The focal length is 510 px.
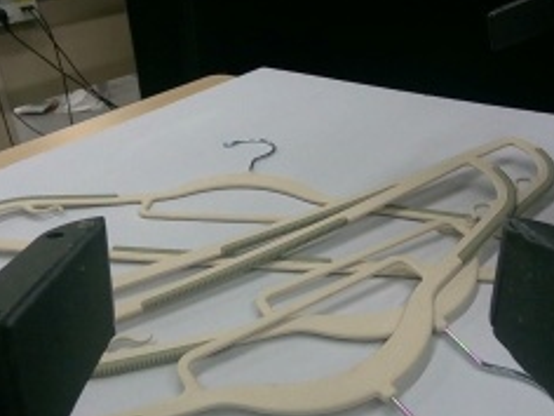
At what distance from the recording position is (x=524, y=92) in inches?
39.09

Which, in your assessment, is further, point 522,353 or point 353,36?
point 353,36

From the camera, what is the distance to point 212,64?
5.033 feet

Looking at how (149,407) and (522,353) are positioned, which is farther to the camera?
(149,407)

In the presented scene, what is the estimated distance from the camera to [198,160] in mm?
478

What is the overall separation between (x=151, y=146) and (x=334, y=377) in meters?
0.330

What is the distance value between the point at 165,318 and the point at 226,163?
0.207m

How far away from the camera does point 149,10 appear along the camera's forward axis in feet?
4.684

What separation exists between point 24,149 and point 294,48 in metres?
0.886

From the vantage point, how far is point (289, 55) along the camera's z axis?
133.1cm

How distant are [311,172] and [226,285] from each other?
165mm

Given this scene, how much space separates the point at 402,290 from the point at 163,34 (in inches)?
53.53

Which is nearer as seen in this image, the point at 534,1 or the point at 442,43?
the point at 534,1

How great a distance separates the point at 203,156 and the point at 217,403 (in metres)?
0.286

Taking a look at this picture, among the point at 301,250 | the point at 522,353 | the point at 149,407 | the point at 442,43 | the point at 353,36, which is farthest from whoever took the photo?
the point at 353,36

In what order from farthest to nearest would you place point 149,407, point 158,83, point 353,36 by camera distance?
point 158,83, point 353,36, point 149,407

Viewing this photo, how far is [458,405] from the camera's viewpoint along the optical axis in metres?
0.238

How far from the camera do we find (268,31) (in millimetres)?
1345

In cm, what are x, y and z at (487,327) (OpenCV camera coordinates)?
(11.5, 6.6, 28.1)

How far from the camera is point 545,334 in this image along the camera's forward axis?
0.281 feet

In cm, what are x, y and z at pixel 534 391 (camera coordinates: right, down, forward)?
(12.2, 8.7, 24.5)

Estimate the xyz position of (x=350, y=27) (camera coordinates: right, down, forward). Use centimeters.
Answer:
(16.9, -41.7, 118.0)

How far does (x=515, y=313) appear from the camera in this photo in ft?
0.308
